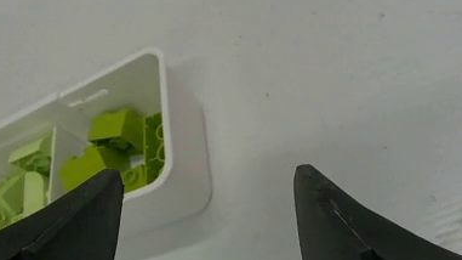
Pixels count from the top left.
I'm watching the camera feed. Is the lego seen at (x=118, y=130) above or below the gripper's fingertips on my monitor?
above
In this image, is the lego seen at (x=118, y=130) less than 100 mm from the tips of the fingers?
no
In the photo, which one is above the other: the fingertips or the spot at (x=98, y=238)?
the fingertips
